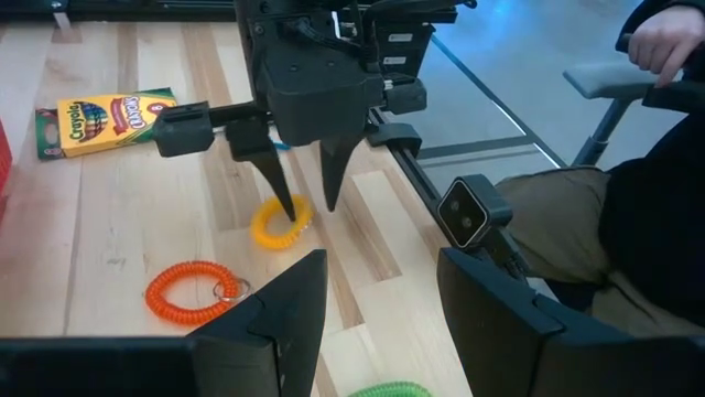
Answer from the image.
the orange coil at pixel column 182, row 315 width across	2.3 inches.
